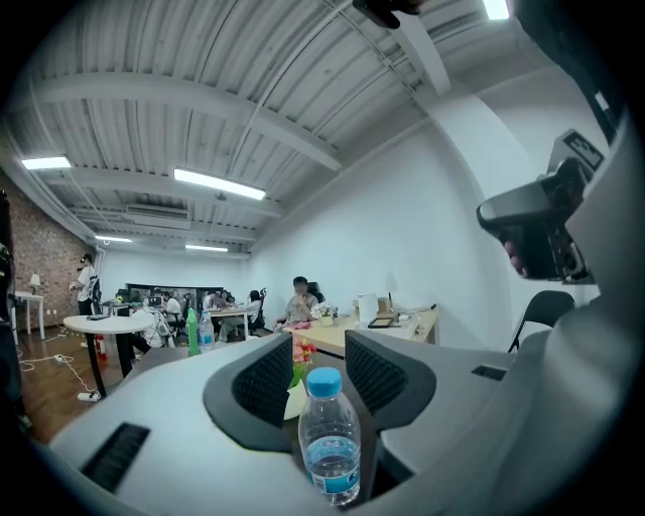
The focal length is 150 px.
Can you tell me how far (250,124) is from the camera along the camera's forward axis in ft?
3.742

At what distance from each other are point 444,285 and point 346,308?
1223 millimetres

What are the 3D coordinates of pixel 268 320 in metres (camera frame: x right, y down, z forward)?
(-1.335, 1.756, 3.679)

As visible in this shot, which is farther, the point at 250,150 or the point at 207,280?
the point at 207,280

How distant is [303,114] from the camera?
145.8cm

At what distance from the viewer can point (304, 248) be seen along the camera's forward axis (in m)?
2.752

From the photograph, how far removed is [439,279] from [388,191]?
1.121 meters

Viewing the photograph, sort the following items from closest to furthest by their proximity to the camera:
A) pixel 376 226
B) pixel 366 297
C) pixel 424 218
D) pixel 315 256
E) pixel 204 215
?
pixel 366 297 → pixel 424 218 → pixel 376 226 → pixel 315 256 → pixel 204 215

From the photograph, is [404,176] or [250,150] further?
[250,150]

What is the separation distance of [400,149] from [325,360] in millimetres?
2193

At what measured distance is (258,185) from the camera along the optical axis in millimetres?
2628

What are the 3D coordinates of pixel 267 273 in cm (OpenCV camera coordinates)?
(-136.6, 51.6, 385.2)

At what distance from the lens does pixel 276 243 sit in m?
3.594

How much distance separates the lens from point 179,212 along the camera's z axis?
2.510 m

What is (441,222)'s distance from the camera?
3.992 ft

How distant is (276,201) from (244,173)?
1.026 meters

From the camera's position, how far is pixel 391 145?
5.236 feet

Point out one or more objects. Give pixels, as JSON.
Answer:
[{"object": "bottle", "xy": [330, 448]}]
